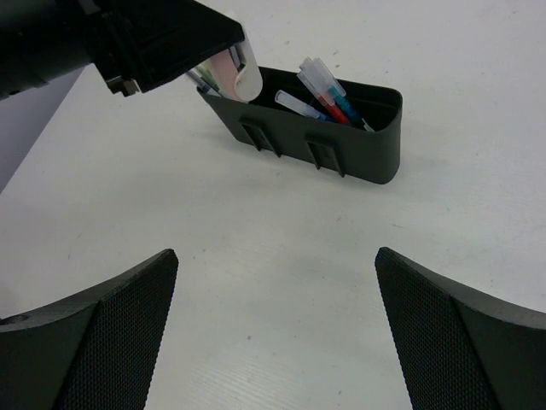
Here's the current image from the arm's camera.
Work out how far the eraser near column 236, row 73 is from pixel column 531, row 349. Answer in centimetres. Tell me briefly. roughly 25.3 cm
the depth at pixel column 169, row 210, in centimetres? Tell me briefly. Close to 46.4 cm.
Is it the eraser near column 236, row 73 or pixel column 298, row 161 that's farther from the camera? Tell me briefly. Pixel column 298, row 161, I'd say.
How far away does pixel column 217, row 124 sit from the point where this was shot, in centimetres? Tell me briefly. Roughly 50.3 cm.
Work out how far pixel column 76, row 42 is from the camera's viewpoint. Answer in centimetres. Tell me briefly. Approximately 19.1 cm.
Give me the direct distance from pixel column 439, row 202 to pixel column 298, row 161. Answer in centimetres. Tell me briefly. About 17.2 cm, straight-line.
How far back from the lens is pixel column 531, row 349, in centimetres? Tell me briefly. About 5.8 cm.
